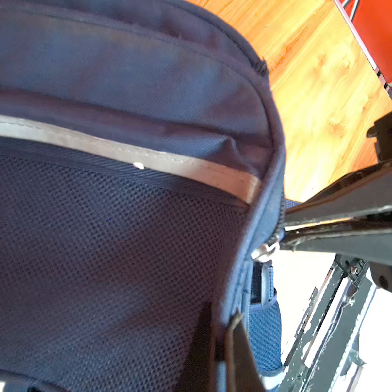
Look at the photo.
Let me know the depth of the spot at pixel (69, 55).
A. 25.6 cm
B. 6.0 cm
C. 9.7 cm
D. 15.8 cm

C. 9.7 cm

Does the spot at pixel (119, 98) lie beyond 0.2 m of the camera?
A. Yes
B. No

B. No

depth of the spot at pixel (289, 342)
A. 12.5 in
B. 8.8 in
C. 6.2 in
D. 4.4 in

A. 12.5 in

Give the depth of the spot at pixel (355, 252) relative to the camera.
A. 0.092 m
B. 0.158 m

A. 0.092 m

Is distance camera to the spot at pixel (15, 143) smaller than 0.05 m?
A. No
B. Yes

A. No

